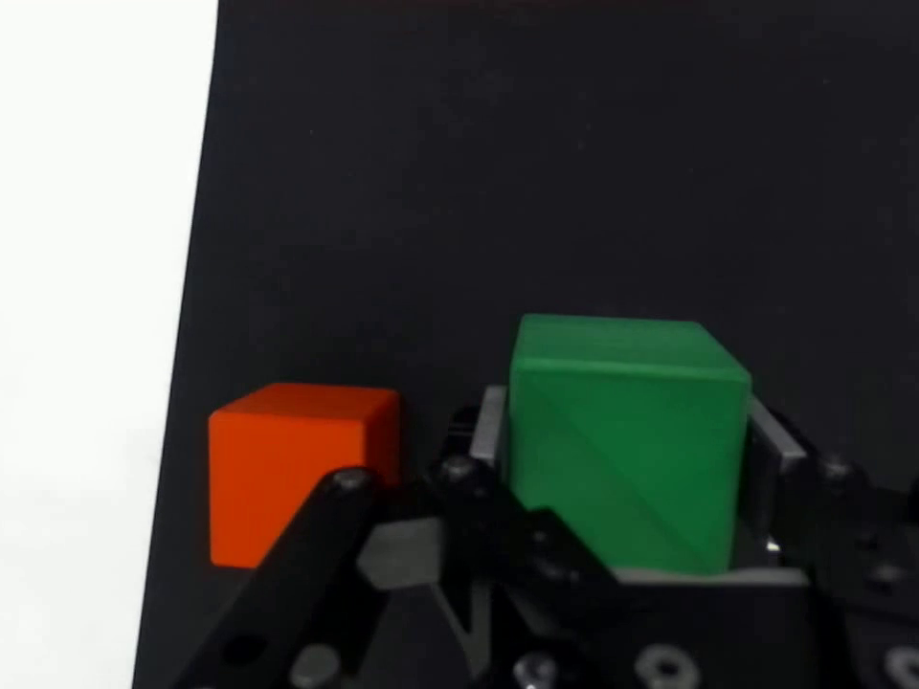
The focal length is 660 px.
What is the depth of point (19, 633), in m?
0.279
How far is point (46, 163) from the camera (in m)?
0.249
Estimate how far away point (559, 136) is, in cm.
22.9
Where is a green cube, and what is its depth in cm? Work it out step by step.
Position in the image: (627, 459)
Endpoints: (505, 433), (744, 453)
Apparent size = √((744 − 505)² + (453 − 433)²) = 240 px
True size ≈ 5.2 cm
Distance from the camera = focal length × true size / apparent size = 660 × 5.2 / 240 = 14.3 cm
